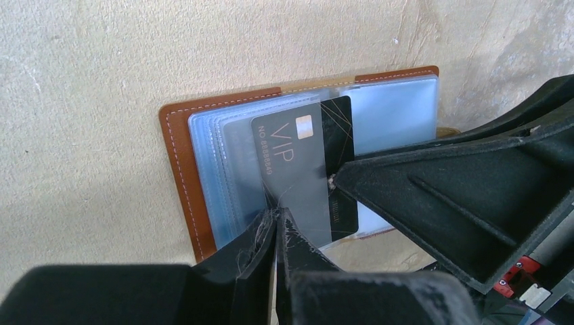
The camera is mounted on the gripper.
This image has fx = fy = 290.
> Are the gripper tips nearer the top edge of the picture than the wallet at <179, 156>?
No.
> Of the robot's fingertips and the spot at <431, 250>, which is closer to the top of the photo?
The robot's fingertips.
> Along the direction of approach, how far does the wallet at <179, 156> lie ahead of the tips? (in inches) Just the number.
0.5
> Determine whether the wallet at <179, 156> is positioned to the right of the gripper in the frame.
No.
